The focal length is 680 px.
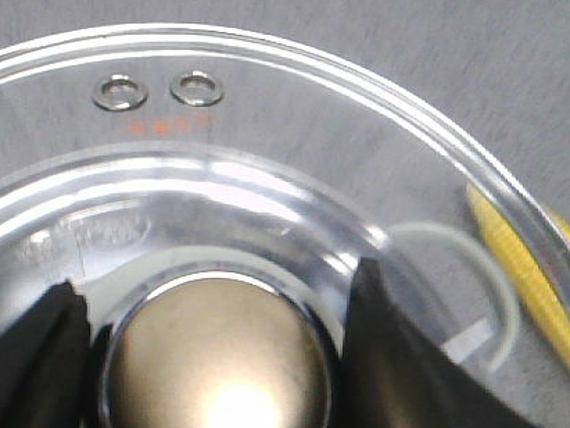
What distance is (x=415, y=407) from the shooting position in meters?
0.092

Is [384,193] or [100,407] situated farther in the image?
[384,193]

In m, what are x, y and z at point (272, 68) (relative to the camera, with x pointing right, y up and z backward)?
(-0.003, 0.041, -0.189)

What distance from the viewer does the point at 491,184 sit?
0.585ft

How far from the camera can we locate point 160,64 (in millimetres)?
189

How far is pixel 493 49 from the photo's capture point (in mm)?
545

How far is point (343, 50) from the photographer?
20.50 inches

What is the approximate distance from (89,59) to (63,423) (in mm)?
110

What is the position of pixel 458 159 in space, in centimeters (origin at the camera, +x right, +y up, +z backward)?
(4.6, 1.5, -18.5)

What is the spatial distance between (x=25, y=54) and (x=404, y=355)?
0.128 meters

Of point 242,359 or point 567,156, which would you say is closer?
point 242,359

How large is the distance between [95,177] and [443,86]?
15.17 inches

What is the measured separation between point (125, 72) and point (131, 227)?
43mm

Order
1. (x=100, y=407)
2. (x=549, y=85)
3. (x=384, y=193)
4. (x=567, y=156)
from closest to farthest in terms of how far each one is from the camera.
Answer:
(x=100, y=407)
(x=384, y=193)
(x=567, y=156)
(x=549, y=85)

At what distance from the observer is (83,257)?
0.179 m

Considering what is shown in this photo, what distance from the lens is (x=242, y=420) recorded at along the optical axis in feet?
0.345

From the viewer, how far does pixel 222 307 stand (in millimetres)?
112

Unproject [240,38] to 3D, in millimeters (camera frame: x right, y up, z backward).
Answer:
(-12, 49, -189)

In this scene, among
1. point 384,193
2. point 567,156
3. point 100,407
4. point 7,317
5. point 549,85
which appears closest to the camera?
point 100,407

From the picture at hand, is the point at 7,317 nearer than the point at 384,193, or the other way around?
the point at 7,317

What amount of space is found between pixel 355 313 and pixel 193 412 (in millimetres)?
31

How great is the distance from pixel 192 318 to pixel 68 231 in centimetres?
8.2

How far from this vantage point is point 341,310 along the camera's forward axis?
185 millimetres
